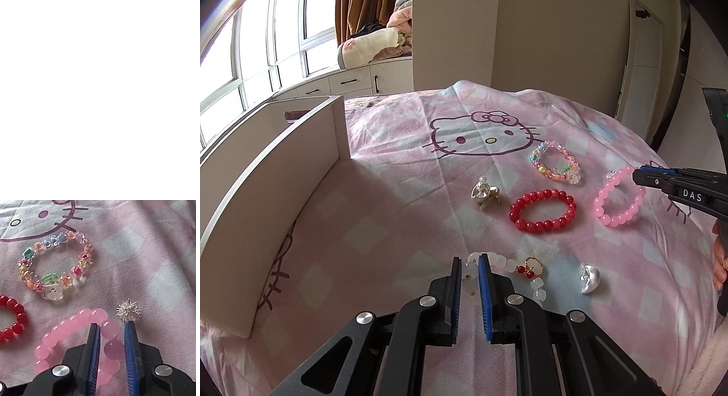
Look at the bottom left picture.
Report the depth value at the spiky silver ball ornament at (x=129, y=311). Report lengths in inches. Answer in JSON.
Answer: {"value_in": 7.0}
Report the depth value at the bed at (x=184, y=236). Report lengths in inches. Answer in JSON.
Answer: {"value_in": 9.3}
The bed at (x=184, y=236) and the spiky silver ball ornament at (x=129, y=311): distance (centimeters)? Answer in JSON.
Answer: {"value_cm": 11.6}
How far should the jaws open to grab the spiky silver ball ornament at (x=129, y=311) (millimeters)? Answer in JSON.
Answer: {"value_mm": 18}
